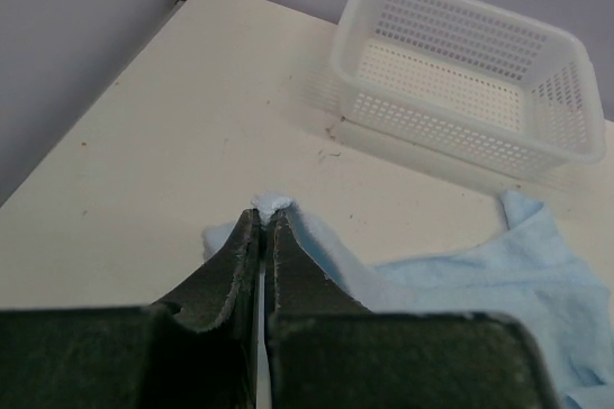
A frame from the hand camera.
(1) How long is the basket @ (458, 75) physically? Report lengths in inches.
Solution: 13.8 in
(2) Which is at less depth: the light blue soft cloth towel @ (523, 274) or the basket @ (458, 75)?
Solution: The light blue soft cloth towel
